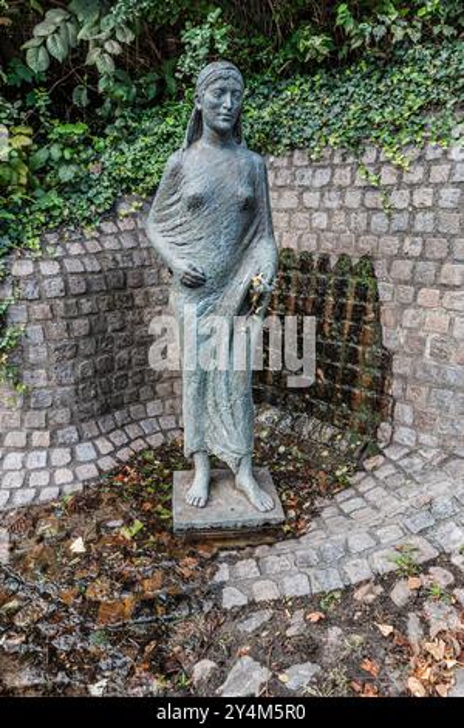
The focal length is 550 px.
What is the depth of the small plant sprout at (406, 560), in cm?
307.0
